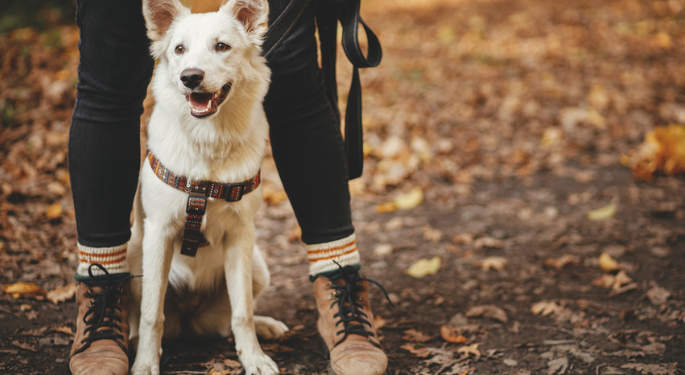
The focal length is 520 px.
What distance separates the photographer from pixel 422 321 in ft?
7.87

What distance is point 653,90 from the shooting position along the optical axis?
218 inches

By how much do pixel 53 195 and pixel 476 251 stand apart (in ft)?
9.08

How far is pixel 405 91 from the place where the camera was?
591cm

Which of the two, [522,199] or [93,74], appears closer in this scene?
[93,74]

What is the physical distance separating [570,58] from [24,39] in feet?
20.9

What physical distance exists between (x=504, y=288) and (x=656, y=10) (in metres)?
7.40

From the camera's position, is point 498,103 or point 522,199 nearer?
point 522,199

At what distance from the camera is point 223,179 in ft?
5.88

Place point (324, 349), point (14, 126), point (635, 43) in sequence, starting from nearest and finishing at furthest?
point (324, 349) < point (14, 126) < point (635, 43)

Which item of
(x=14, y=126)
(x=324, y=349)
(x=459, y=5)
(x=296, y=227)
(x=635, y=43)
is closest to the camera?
(x=324, y=349)

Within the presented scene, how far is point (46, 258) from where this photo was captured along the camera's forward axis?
281 centimetres

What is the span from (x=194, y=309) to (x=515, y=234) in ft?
7.01

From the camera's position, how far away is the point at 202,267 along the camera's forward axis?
6.56 ft

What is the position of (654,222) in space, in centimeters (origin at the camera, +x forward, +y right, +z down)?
(330, 199, 22)

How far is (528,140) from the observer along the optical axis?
190 inches

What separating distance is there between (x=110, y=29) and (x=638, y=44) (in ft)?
23.3

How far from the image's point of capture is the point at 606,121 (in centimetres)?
500

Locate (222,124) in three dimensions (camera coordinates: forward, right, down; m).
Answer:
(1.81, -0.42, -0.22)

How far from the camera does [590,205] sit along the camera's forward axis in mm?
3667

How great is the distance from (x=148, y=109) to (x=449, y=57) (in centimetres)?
476

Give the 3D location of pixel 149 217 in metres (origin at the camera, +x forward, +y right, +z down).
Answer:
(1.81, -0.67, 0.10)
